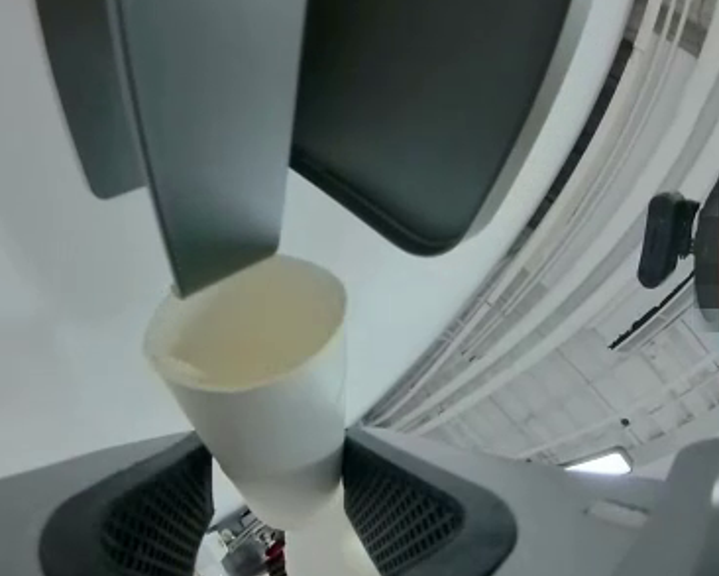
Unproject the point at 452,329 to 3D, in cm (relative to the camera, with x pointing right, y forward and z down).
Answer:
(68.1, 218.4, 29.5)

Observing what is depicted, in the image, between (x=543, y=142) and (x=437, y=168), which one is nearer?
(x=437, y=168)

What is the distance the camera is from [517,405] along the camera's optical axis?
2468 mm

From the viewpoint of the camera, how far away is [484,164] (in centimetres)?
7.5

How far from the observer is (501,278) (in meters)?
1.678

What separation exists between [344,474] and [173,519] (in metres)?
0.065

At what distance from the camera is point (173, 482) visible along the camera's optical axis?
0.227 ft

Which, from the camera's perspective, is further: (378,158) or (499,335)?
(499,335)

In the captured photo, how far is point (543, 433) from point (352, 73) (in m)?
3.091

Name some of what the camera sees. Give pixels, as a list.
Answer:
- tube (252,360)

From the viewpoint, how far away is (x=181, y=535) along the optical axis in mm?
72

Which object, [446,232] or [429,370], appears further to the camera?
[429,370]

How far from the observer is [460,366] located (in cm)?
232.3

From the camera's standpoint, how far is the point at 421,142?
0.082m

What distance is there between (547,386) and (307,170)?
8.828 feet

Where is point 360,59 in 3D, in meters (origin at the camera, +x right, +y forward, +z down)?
(0.004, 0.080, -0.070)

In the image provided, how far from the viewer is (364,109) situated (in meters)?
0.089

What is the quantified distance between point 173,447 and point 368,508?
2.92 inches
